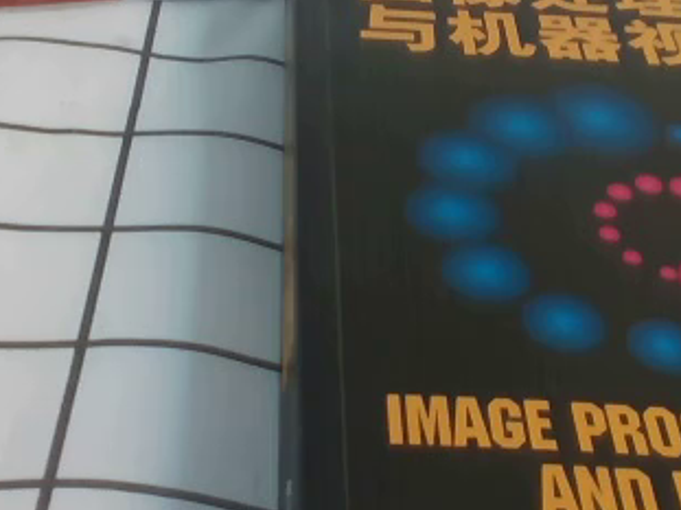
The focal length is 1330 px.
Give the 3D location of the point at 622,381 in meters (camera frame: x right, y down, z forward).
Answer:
(0.054, 0.024, 0.256)

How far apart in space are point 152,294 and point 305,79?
0.215 feet

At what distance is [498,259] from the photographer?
0.280 m

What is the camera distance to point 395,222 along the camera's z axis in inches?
11.30

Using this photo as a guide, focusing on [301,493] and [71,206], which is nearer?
[301,493]

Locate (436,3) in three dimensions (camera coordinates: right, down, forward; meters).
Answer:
(0.026, -0.067, 0.358)

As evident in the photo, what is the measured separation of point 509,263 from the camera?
0.279 meters

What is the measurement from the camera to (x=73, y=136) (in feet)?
1.161

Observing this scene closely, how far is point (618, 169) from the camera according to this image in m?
0.308

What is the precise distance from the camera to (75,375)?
290mm

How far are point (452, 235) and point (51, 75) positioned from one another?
146 mm

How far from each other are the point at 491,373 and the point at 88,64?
0.586ft

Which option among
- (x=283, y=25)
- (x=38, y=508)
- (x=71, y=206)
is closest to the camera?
(x=38, y=508)

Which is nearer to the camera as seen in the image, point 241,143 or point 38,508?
point 38,508

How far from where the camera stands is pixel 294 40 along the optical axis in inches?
13.47

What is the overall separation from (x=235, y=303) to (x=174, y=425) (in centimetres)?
4.0

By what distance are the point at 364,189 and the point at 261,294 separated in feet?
0.127

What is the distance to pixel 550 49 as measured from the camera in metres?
0.345

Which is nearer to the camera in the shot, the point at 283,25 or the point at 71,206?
the point at 71,206

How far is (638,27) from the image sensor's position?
0.357 meters

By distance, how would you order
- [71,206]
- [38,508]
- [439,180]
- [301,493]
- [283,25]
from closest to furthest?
[301,493], [38,508], [439,180], [71,206], [283,25]

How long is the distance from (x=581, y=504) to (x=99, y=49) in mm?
216

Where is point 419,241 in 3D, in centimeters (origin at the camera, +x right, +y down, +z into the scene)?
(1.7, -0.3, 28.3)
